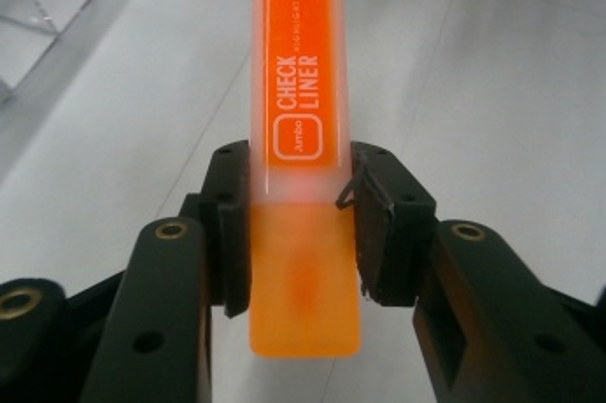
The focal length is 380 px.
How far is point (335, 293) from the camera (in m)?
0.08
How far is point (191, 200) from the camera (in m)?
0.08
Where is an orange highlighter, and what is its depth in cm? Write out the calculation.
Position in the image: (305, 325)
Opposite edges: (251, 178), (347, 178)
Span in pixels = 347 − 251 = 96 px
Real span ≈ 2.1 cm
Distance from the camera = focal length × real span / span in pixels = 380 × 2.1 / 96 = 8.3 cm
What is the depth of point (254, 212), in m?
0.08
